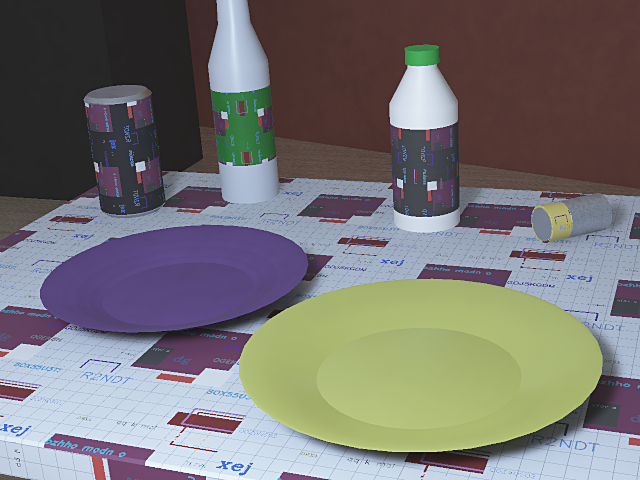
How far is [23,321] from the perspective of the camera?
0.777m

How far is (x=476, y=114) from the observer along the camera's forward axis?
12.471 ft

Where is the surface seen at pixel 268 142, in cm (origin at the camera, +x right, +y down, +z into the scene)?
(-5.2, -9.8, 99.6)

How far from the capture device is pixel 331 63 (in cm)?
414.4

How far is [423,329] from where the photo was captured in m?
0.709

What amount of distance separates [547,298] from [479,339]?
3.62 inches

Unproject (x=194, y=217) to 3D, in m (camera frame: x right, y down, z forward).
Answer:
(-0.124, -0.022, 0.978)

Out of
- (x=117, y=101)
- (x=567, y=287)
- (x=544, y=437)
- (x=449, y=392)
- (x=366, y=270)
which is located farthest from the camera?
(x=117, y=101)

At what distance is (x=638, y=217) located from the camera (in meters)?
0.897

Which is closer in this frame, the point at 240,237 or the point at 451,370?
the point at 451,370

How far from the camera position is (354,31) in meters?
4.019

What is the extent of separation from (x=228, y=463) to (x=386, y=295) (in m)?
0.213

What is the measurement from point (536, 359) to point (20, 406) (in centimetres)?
34.1

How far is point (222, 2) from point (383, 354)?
43.3 cm

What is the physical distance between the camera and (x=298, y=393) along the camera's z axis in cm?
62.7

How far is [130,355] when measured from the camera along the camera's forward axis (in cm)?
71.1

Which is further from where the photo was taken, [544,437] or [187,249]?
[187,249]
